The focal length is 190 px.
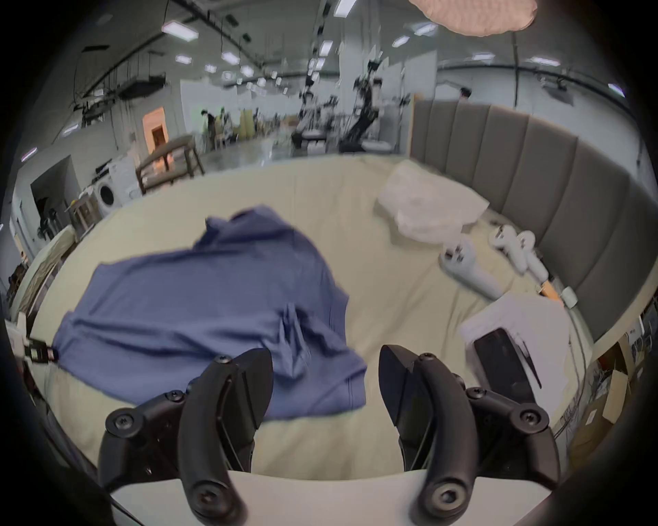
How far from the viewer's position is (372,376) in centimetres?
18.1

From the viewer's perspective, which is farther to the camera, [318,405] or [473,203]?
[473,203]

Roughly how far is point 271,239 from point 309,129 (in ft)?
13.27

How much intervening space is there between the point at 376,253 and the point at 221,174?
2.789 feet

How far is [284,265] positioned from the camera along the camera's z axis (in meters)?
0.31

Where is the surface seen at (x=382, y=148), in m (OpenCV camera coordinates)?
(0.679, -1.483, 2.164)

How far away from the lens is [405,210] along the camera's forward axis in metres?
0.36

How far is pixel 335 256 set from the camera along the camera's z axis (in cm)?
32.2

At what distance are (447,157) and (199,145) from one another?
7458mm

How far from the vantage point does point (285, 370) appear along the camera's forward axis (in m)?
0.18

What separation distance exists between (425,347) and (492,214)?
20.25 inches

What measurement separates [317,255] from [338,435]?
25.7 centimetres

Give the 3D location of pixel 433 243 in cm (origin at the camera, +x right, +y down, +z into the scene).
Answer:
(20.3, -3.9, 34.4)

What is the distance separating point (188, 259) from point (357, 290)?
325 mm

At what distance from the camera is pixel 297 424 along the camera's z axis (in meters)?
0.14

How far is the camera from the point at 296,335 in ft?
0.68

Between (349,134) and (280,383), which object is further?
(349,134)

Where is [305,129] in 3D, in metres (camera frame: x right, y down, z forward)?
(-0.477, -2.719, 3.339)

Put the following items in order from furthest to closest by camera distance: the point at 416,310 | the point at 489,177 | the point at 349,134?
the point at 349,134
the point at 489,177
the point at 416,310

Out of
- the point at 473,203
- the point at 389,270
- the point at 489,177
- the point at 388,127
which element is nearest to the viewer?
the point at 389,270

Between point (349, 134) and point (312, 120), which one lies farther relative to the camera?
point (312, 120)

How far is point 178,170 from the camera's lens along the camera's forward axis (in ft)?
4.03

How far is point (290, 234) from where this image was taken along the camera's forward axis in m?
0.35
